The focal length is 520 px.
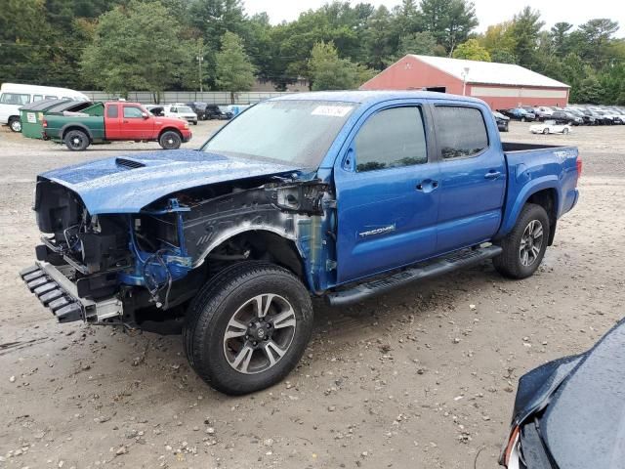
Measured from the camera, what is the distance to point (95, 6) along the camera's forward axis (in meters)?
64.9

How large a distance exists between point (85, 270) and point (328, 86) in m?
66.3

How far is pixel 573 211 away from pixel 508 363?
6.55m

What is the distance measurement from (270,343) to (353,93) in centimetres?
219

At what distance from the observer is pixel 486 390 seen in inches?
140

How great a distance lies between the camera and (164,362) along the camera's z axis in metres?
3.84

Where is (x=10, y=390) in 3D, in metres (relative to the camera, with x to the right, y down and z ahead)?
(-2.00, 1.03, 3.47)

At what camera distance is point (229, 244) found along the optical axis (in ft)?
11.8

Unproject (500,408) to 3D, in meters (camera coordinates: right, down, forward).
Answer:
(1.20, 1.11, 3.33)

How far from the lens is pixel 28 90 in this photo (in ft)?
79.9

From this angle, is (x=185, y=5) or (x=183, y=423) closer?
(x=183, y=423)

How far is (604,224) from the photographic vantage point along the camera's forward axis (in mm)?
8367

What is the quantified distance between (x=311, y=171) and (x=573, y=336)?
262 cm

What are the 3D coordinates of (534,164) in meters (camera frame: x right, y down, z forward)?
(2.24, -0.70, 5.27)

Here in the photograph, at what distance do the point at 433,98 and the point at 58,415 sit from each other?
3.67 metres

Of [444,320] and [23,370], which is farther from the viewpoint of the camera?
[444,320]

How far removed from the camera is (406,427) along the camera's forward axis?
3133mm

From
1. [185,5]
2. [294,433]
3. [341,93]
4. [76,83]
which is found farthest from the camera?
[185,5]

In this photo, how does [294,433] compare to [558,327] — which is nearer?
[294,433]

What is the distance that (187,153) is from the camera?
164 inches

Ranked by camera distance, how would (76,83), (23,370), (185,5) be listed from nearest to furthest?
(23,370), (76,83), (185,5)

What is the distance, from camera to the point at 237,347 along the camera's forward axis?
3461 millimetres

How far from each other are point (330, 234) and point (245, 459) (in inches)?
61.6
